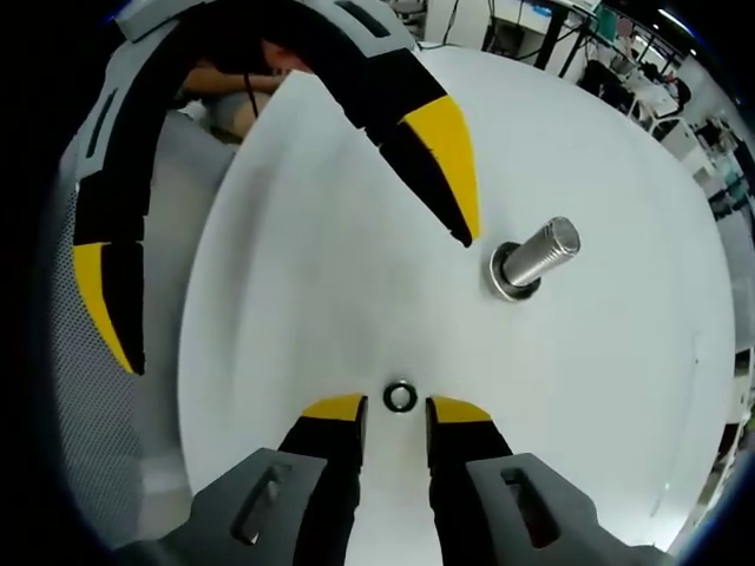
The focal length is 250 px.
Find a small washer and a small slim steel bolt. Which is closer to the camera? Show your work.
Small washer: at (399, 395), depth ≈ 13.1 cm
Small slim steel bolt: at (555, 244), depth ≈ 8.6 cm
Depths: 8.6 < 13.1
Answer: small slim steel bolt
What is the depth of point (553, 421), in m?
0.122
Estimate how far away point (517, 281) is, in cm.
12.5
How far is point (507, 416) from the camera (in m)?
0.126
